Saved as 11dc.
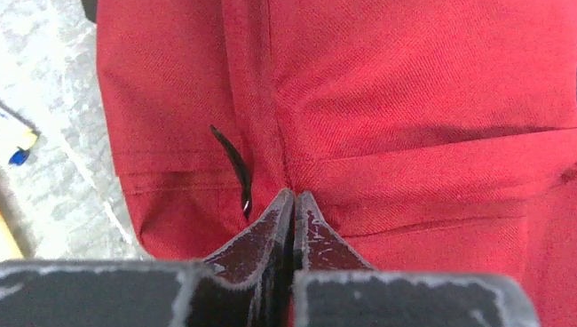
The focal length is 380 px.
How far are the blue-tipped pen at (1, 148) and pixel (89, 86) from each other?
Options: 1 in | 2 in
2 in
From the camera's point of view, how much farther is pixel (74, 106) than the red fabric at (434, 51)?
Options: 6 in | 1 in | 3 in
3 in
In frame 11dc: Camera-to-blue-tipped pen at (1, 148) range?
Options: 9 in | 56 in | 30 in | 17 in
9 in
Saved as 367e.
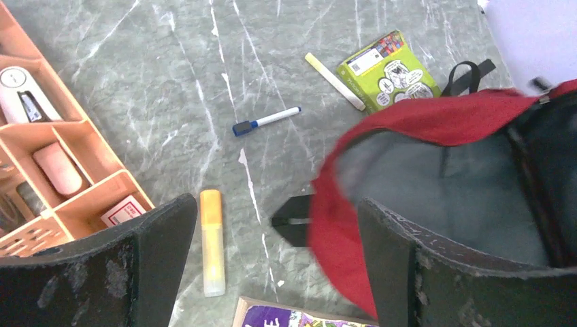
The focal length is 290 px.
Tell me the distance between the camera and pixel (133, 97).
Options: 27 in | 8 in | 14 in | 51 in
14 in
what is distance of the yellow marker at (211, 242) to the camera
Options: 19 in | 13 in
13 in
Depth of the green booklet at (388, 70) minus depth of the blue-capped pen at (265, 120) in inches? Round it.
3 in.
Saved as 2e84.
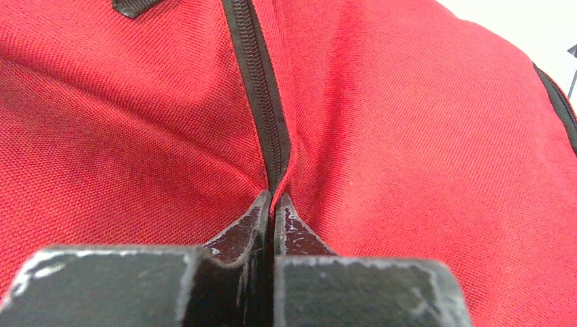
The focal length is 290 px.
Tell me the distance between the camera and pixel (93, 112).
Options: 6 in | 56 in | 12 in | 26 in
6 in
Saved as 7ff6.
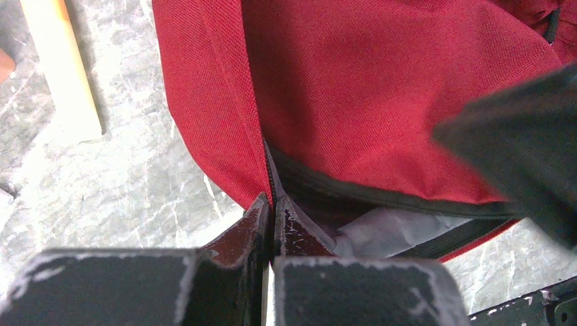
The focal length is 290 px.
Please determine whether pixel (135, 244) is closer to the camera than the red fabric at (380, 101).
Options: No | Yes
No
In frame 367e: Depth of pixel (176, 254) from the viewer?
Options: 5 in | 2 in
5 in
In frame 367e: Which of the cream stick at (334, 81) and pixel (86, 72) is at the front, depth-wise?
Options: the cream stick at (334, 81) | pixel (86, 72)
pixel (86, 72)
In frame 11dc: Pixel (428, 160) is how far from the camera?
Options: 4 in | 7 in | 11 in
7 in
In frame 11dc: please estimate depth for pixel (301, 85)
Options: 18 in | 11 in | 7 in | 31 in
7 in
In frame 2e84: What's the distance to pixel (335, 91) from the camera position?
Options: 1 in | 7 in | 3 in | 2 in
7 in
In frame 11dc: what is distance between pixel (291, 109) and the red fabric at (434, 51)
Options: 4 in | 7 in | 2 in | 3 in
3 in
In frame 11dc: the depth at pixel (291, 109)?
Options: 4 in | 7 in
7 in
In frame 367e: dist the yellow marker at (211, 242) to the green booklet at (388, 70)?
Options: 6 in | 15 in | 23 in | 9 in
15 in
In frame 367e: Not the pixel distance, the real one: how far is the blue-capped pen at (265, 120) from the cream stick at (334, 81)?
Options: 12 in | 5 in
5 in
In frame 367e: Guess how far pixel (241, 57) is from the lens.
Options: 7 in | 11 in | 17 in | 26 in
17 in
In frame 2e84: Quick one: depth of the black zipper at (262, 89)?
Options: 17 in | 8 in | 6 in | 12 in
6 in
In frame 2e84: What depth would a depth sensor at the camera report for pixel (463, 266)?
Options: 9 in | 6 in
6 in
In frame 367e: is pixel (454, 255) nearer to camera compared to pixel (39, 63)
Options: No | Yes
Yes
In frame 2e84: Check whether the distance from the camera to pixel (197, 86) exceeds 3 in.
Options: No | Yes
Yes
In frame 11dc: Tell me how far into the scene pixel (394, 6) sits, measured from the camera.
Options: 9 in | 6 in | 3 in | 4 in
6 in
